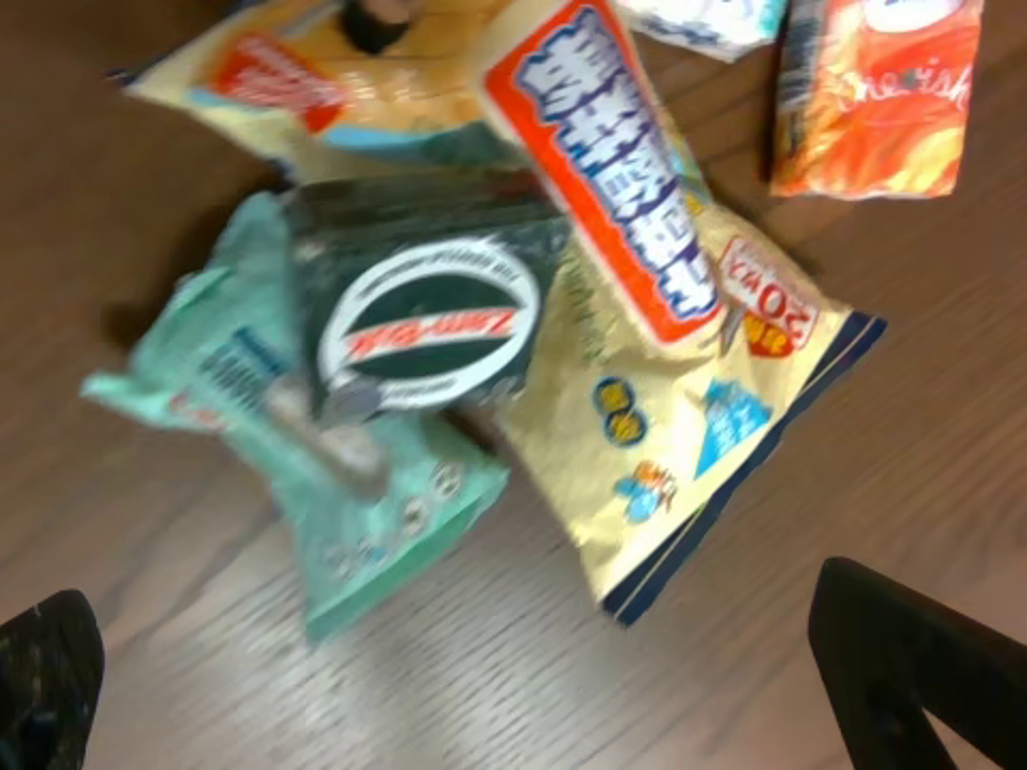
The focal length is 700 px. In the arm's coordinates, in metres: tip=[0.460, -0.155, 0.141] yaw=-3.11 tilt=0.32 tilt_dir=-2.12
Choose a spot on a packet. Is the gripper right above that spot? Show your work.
Packet: at (384, 484)
Spot straight below the gripper: (369, 436)
Offset right in the picture ≈ 0.005 m
Offset up in the picture ≈ -0.015 m
Picture right, in the arm's axes = (cos(yaw), sin(yaw)) = (cos(-3.11), sin(-3.11)) = (-1.000, -0.032)
Picture up, in the arm's axes = (-sin(yaw), cos(yaw)) = (0.032, -1.000)
Move = offset right × picture right + offset up × picture up = 0.005 × (-1.000, -0.032) + (-0.015) × (0.032, -1.000) = (-0.005, 0.015) m
New position = tip + move = (0.460, -0.155) + (-0.005, 0.015) = (0.455, -0.140) m
Length of the move = √((-0.005)² + 0.015²) = 0.016 m
Lined up (within 0.02 m)? 0.016 < 0.02, so yes
